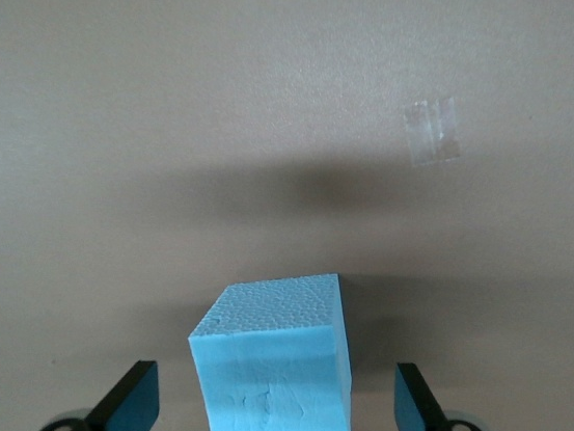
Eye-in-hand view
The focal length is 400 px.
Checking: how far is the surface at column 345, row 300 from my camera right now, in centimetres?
Roughly 20.9 centimetres.
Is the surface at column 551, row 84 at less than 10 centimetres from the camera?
No.
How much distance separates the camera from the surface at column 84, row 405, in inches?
Roughly 9.8 inches.
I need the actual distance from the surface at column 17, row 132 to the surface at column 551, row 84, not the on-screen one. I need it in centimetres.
Roughly 26.1 centimetres.
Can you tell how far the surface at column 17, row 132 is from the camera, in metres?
Roughly 0.214 metres.
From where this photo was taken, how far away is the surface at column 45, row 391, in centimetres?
Roughly 25.0 centimetres.
